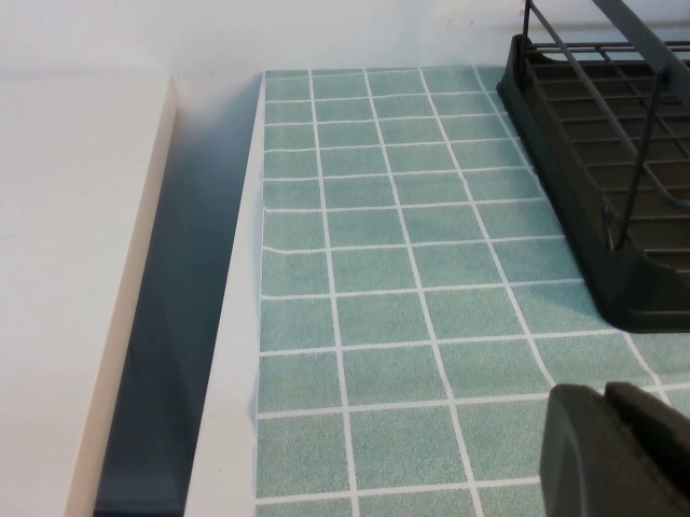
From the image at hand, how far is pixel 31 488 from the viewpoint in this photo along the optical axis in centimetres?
28.3

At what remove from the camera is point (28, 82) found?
590mm

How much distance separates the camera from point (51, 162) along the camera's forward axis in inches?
19.20

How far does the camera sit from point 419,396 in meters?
0.326

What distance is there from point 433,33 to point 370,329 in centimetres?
32.1

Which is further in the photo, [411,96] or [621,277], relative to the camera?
[411,96]

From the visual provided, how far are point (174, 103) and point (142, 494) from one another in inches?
23.48

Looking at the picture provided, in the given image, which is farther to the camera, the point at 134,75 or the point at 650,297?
the point at 134,75

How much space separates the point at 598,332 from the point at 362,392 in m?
0.137

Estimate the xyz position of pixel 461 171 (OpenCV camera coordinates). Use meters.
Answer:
(0.084, -0.068, 0.481)

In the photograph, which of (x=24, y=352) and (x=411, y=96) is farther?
(x=411, y=96)

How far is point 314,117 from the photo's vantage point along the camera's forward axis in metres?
0.540

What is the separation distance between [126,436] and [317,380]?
609mm

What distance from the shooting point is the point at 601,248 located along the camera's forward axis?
37.1 centimetres

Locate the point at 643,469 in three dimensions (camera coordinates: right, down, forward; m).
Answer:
(0.037, 0.026, 0.084)

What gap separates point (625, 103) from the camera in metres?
0.524

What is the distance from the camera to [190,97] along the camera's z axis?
0.600 m

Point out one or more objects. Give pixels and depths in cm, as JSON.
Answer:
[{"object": "white ledge", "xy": [64, 270], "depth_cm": 39.3}, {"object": "green tiled table", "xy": [367, 323], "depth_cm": 36.3}]
